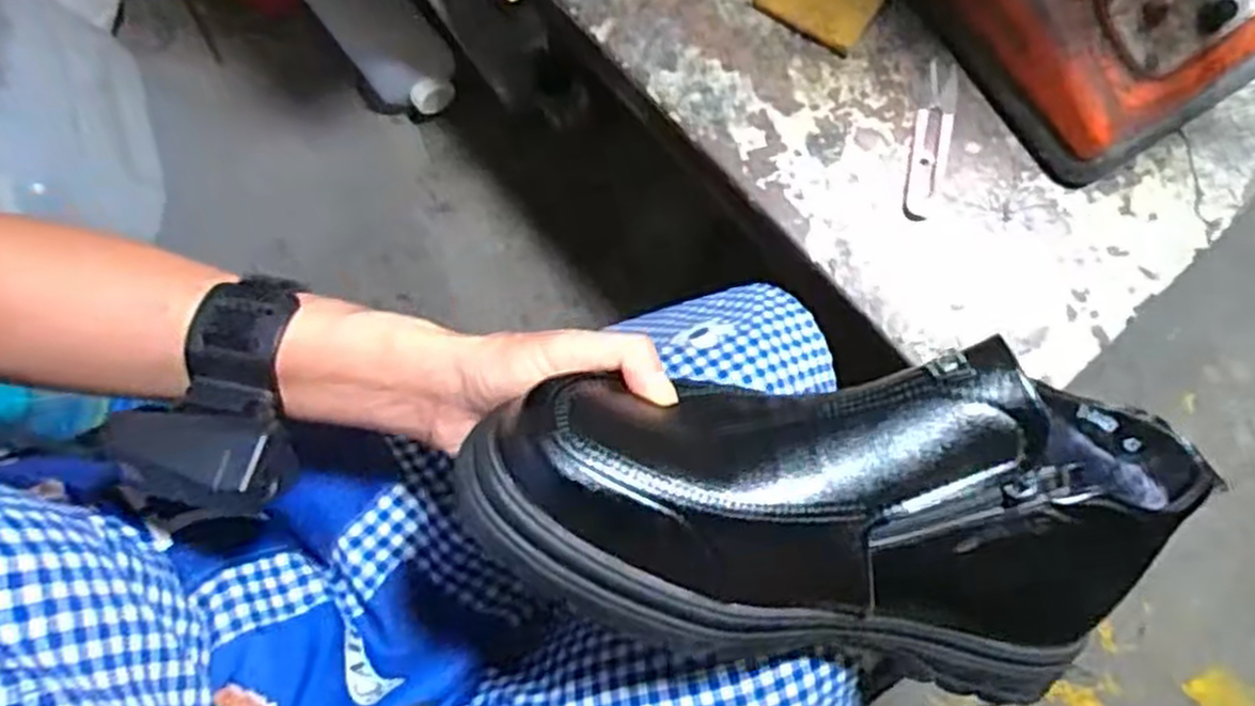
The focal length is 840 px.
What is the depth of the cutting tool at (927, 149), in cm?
51.5
